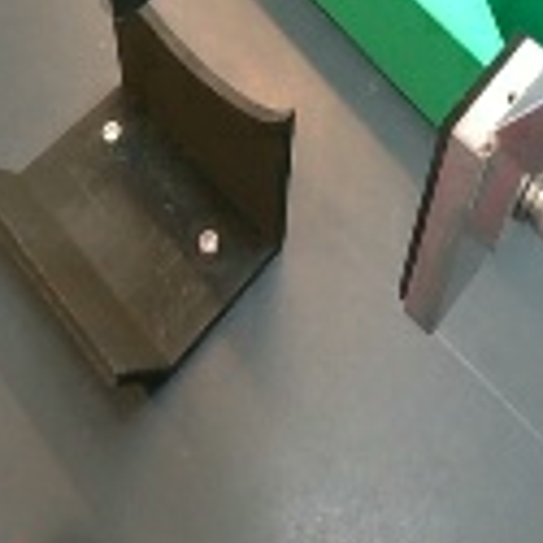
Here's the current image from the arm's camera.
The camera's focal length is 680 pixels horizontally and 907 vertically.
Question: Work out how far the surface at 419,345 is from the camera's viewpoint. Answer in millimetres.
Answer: That's 325 mm.

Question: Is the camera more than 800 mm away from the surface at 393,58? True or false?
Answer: False.

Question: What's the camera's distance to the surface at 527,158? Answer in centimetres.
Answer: It's 10.7 cm away.

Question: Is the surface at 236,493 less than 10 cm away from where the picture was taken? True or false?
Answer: False.

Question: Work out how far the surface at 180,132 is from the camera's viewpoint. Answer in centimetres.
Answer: Roughly 35.1 cm from the viewpoint.

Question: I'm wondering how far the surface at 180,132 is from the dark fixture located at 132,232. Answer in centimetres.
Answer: About 4.8 cm.

